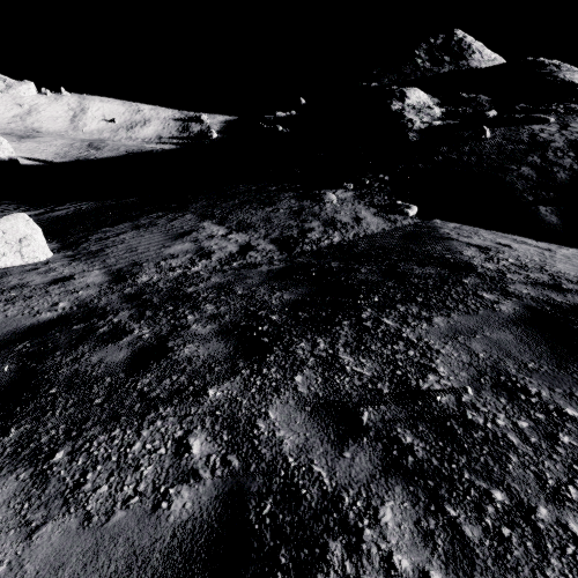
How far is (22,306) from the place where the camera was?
5.11 meters

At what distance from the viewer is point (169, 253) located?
811 centimetres

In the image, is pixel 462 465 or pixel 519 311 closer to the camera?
pixel 462 465

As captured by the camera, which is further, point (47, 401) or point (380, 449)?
point (47, 401)

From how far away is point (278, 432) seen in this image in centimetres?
246

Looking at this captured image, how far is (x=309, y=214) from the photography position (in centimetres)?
1181

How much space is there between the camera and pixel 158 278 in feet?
22.1

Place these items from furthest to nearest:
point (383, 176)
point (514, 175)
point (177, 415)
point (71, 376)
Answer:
point (383, 176), point (514, 175), point (71, 376), point (177, 415)

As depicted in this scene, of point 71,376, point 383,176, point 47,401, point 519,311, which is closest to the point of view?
point 47,401

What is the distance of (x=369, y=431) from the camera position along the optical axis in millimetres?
2472

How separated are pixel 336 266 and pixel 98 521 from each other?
233 inches

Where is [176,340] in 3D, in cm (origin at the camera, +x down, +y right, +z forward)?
(56, -122, 388)

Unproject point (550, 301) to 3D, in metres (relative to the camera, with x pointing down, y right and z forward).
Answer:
(0.17, 3.16, 4.72)

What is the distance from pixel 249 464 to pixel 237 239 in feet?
25.8

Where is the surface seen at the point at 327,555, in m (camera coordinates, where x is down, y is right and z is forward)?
(1.27, 0.18, 1.68)

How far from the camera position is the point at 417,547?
5.68ft

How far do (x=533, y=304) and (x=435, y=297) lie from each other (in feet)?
3.55

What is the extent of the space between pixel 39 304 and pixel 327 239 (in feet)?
22.1

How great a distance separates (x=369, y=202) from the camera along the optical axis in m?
13.4

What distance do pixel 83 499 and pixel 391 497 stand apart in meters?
1.71

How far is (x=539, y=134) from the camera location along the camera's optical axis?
19.4 m

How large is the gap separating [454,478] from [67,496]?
7.26ft

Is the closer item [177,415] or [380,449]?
[380,449]
